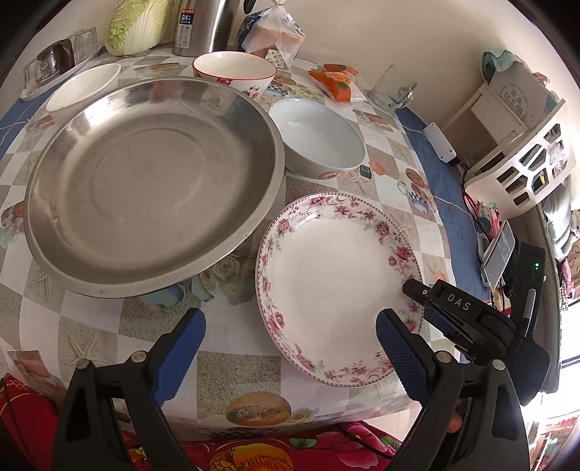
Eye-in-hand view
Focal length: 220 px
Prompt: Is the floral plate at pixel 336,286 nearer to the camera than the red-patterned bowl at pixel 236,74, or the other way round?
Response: The floral plate, I think.

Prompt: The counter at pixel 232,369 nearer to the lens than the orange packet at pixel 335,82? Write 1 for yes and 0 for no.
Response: 1

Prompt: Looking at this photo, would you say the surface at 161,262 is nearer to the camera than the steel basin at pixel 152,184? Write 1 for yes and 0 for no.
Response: 1

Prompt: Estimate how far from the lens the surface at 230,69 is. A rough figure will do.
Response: 0.25 meters from the camera.

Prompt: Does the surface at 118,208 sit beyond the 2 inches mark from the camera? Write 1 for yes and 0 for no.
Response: 1

